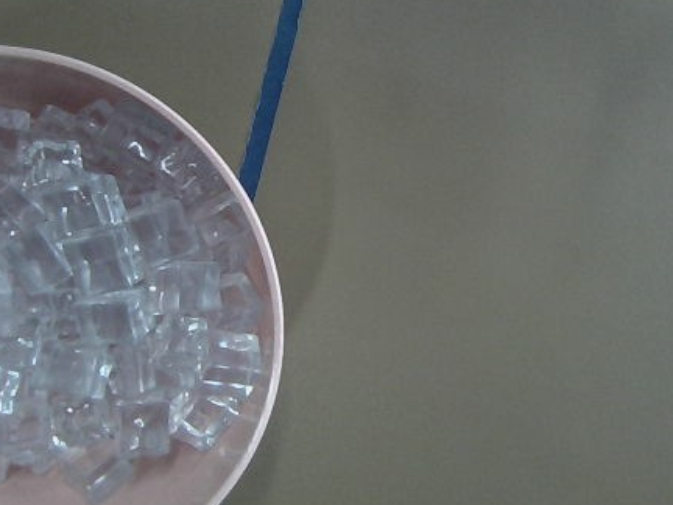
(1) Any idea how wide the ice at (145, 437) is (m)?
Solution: About 0.02 meters.
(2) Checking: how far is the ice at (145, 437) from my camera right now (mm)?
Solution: About 307 millimeters.
